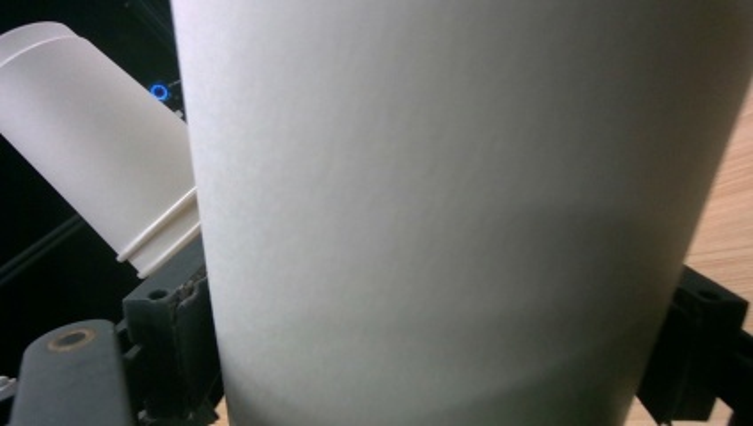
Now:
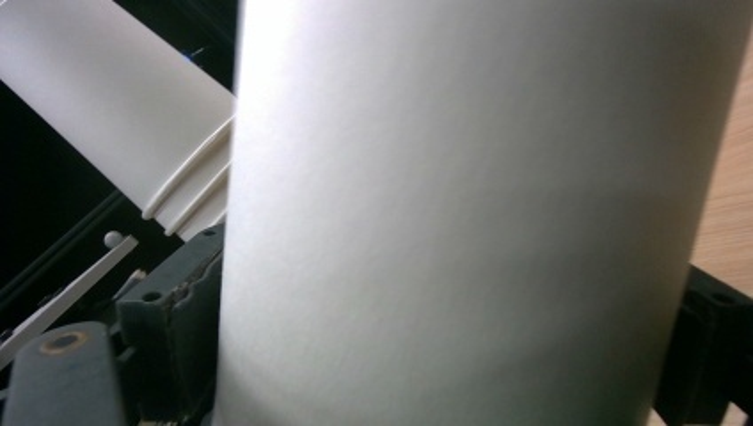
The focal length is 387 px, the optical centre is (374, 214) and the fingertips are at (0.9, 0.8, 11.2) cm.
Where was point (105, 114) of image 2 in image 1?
[91, 164]
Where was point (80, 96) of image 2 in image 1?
[69, 146]
